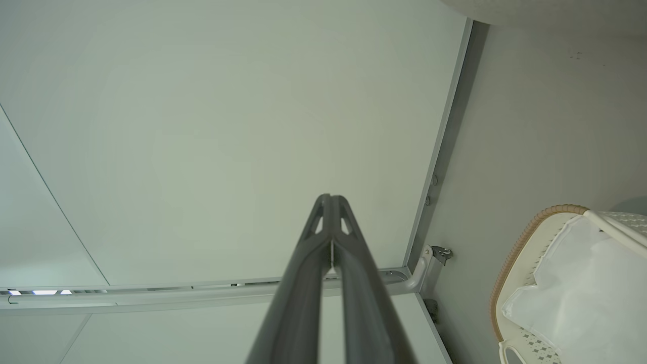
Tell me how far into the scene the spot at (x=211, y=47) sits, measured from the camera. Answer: 57.4 cm
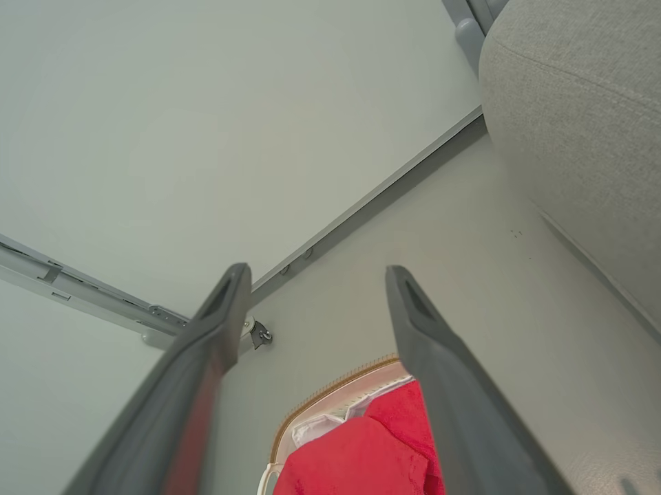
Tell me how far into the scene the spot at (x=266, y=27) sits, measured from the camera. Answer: 53.3 cm
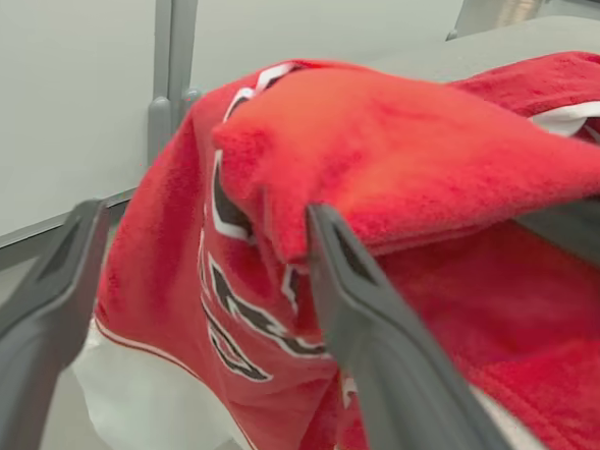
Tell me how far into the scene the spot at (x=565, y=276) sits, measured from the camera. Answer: 13.1 cm
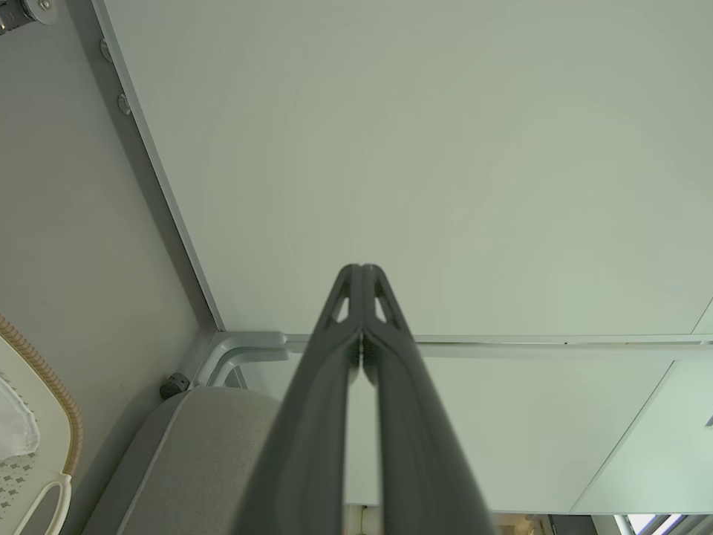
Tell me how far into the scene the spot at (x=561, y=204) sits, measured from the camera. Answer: 65.4 cm
